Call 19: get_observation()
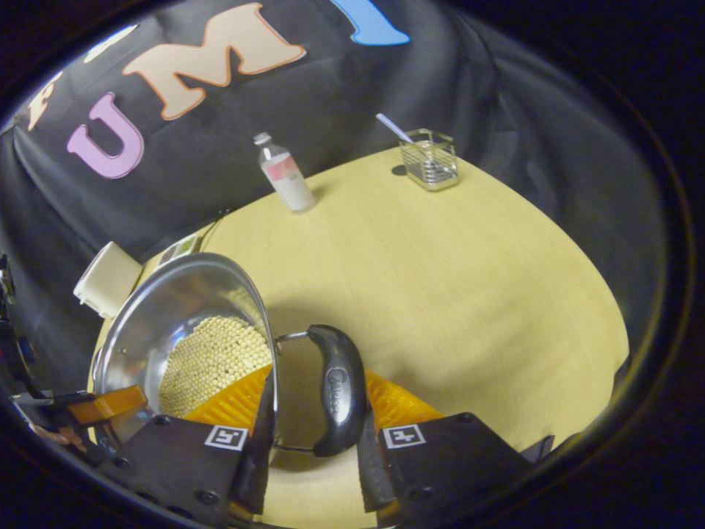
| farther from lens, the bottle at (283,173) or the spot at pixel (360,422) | The bottle at (283,173). |
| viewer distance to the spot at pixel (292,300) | 31.5 centimetres. |
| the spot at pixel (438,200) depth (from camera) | 36.8 centimetres. |
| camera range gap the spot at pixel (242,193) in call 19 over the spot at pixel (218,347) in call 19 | 38.2 centimetres. |
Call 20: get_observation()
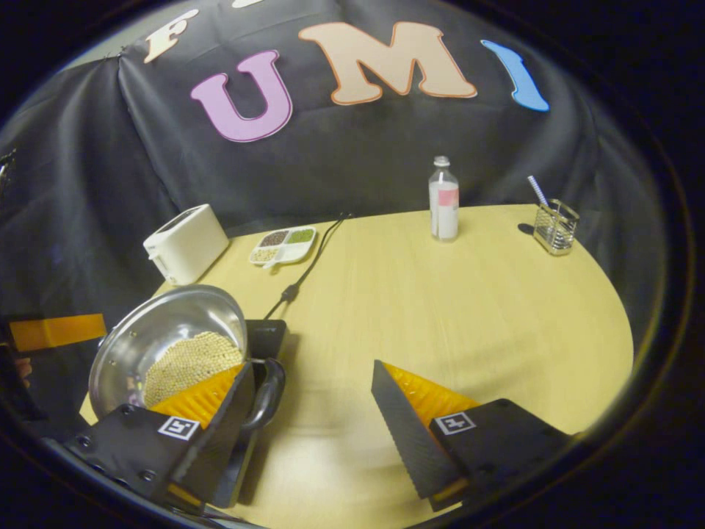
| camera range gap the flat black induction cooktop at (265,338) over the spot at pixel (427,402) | 19.3 centimetres. |
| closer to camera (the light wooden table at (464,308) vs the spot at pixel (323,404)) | The spot at pixel (323,404). |
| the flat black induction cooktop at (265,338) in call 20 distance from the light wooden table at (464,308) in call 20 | 29.8 centimetres. |
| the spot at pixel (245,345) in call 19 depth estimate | 19.2 centimetres. |
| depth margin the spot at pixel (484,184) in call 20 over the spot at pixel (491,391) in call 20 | 35.3 centimetres. |
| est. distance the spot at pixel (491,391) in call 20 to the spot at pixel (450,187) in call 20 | 40.5 centimetres. |
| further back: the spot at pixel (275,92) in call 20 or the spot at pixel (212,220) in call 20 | The spot at pixel (212,220) in call 20. |
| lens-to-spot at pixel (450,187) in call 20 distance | 42.7 centimetres. |
